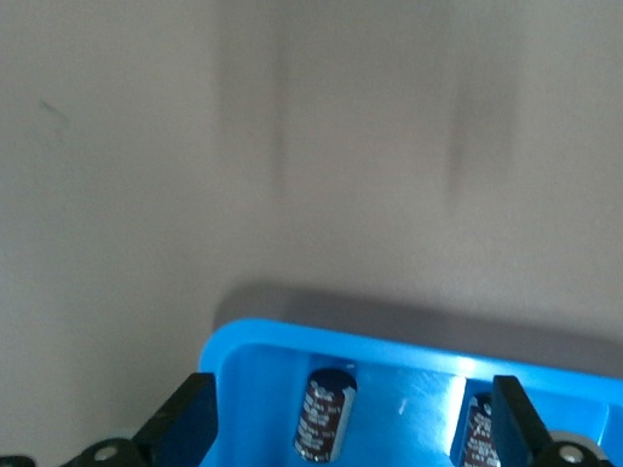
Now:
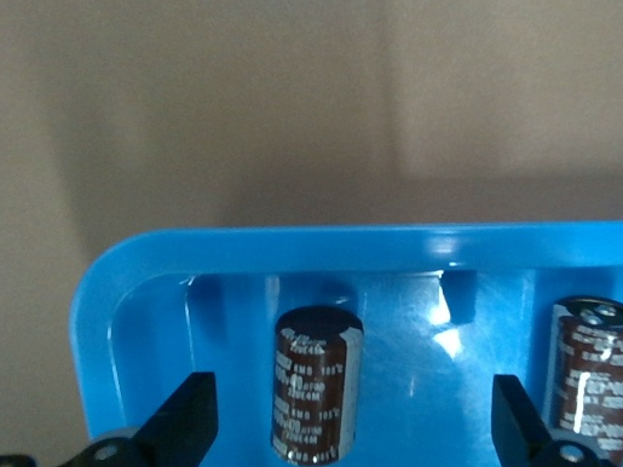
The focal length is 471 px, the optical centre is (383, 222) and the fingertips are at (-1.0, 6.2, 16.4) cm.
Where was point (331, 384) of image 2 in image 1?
[332, 418]
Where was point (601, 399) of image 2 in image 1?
[486, 459]
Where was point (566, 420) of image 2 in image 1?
out of view
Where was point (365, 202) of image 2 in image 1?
[363, 322]
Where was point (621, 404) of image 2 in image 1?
[497, 464]
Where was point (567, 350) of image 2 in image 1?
[471, 426]
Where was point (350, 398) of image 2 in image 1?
[342, 428]
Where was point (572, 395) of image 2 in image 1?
[470, 452]
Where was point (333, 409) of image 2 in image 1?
[331, 432]
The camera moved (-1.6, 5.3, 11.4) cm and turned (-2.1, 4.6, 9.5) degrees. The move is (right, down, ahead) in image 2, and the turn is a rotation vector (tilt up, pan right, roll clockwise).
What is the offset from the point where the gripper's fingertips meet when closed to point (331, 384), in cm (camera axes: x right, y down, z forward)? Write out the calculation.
Match in image 1: (332, 418)
Lens distortion: small
Without the rotation = (332, 418) rotated by (2.1, -4.6, -9.5) degrees = (326, 409)
Parallax in y = 409 - 384 = 25 px
Pixels from centre = 409 - 222 = 187 px
Depth = (focal length * move down - pixels from centre * move ahead) / parallax = (471 * 5.3 - 187 * 11.4) / 25 = (2496.3 - 2131.8) / 25 = 364.5 / 25 = 14.6 cm
Right of the camera = (x - centre x) * depth / focal length = (331 - 383) * 14.6 / 471 = -1.6 cm
Down from the camera = (y - centre y) * depth / focal length = (384 - 222) * 14.6 / 471 = 5.0 cm
Offset = (right, down, depth) - fingertips = (-1.6, 5.0, 14.6) - (-1.0, 6.2, 16.4) = (-0.6, -1.2, -1.8) cm
Would closing now pinch that exact spot? maybe
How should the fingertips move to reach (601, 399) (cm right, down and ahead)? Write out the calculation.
Match in image 1: (486, 459)
Lens distortion: small
Without the rotation = (486, 459) rotated by (2.1, -4.6, -9.5) degrees = (481, 418)
Parallax in x = 481 - 601 = -120 px
Pixels from centre = 481 - 383 = 98 px
Depth = (focal length * move right - pixels from centre * move ahead) / parallax = (471 * (-1.6) - 98 * 11.4) / (-120) = (-753.6 - 1117.2) / (-120) = -1870.8 / (-120) = 15.6 cm
Right of the camera = (x - centre x) * depth / focal length = (601 - 383) * 15.6 / 471 = 7.2 cm
Down from the camera = (y - centre y) * depth / focal length = (399 - 222) * 15.6 / 471 = 5.9 cm
Offset = (right, down, depth) - fingertips = (7.2, 5.9, 15.6) - (-1.0, 6.2, 16.4) = (8.2, -0.3, -0.8) cm
Would closing now pinch that exact spot? no
